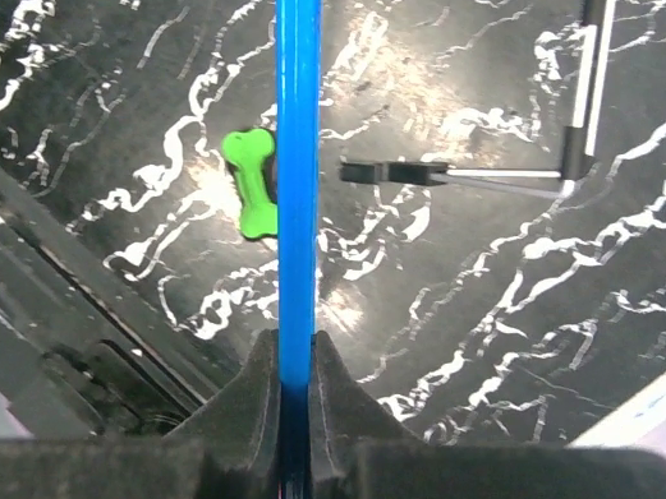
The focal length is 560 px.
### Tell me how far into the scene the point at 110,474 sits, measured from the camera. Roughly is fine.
32 millimeters

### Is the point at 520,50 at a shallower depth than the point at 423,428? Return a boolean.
true

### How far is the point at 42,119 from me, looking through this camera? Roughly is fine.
397 millimeters

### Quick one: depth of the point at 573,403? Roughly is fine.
434 millimeters

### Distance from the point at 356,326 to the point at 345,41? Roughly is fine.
205 millimeters

